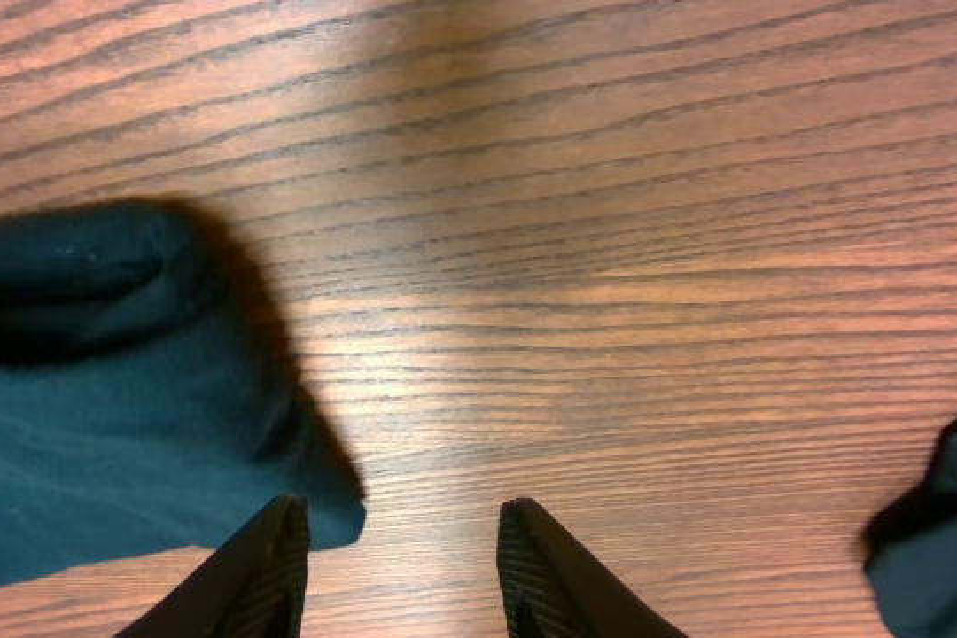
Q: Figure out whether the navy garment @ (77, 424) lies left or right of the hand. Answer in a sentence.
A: In this image, the navy garment @ (77, 424) sits on the gripper's left.
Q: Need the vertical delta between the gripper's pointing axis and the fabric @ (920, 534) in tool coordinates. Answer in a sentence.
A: In the wrist camera image, the vertical offset of the fabric @ (920, 534) from the gripper's pointing line is 101 mm down.
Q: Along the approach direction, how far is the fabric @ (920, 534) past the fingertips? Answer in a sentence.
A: The gripper's remaining advance to be level with the fabric @ (920, 534) is 99 mm.
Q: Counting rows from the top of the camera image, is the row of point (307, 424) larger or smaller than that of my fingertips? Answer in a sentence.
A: The row number is smaller for point (307, 424).
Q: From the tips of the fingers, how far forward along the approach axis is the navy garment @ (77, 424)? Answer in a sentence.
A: Only counting the approach direction, the navy garment @ (77, 424) is forward of the fingertip plane by 86 mm.
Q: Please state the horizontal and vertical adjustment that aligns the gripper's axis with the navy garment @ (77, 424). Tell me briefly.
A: Move the gripper 108 mm left and 41 mm down.
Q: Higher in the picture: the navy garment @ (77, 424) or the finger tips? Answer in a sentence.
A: In the picture, the navy garment @ (77, 424) appears higher than the finger tips.
